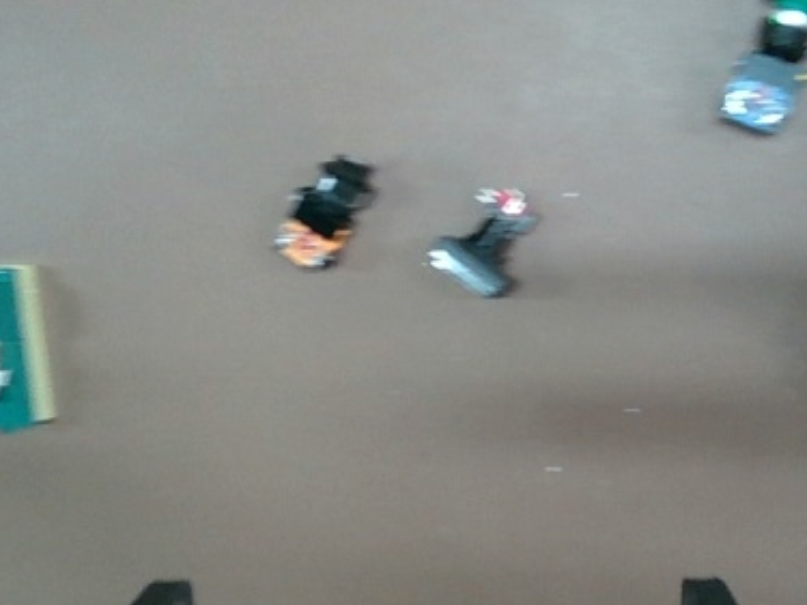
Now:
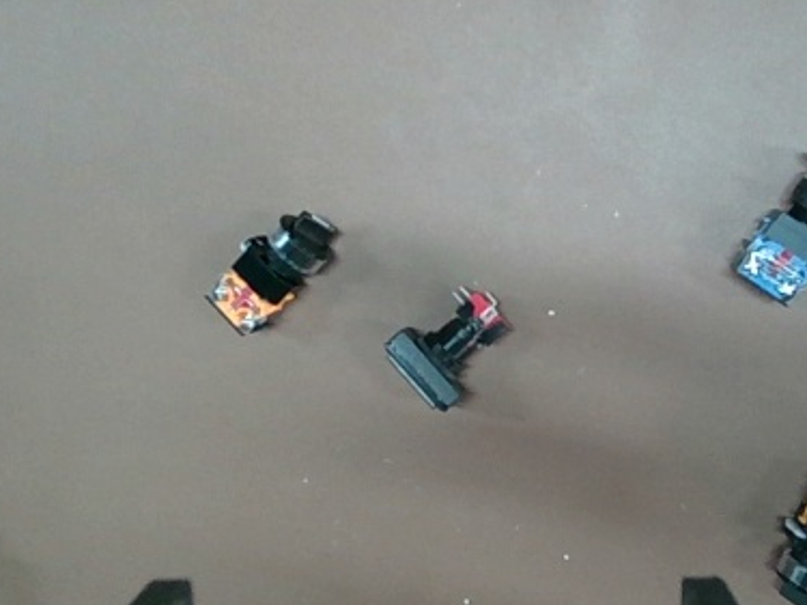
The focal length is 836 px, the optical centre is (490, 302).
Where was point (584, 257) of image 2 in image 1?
[588, 138]
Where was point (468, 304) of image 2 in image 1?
[498, 204]
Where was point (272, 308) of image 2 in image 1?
[333, 245]
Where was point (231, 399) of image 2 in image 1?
[316, 334]
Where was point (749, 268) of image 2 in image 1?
[735, 110]
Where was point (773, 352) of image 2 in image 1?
[775, 182]
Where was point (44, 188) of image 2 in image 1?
[125, 191]
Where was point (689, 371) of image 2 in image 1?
[703, 217]
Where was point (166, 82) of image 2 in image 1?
[203, 76]
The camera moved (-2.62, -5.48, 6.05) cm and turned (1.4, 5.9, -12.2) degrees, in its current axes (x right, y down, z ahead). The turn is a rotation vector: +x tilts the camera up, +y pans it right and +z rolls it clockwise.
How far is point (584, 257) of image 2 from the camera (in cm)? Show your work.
In image 1: (588, 138)
Lens distortion: small
Without the rotation = (588, 138) rotated by (-1.4, -5.9, 12.2) degrees = (532, 175)
Shift in y = 175 − 257 = -82 px
Pixels from centre = 175 − 302 = -127 px
Depth = (focal length × move down − pixels from centre × move ahead) / shift = (836 × (-5.48) − (-127) × 6.05) / (-82) = (-4581.28 − (-768.35)) / (-82) = -3812.93 / (-82) = 46.5 cm
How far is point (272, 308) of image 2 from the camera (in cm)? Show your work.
In image 1: (333, 245)
Lens distortion: small
Without the rotation = (333, 245) rotated by (-1.4, -5.9, 12.2) degrees = (257, 222)
Shift in y = 222 − 308 = -86 px
Pixels from centre = 222 − 302 = -80 px
Depth = (focal length × move down − pixels from centre × move ahead) / shift = (836 × (-5.48) − (-80) × 6.05) / (-86) = (-4581.28 − (-484)) / (-86) = -4097.28 / (-86) = 47.6 cm
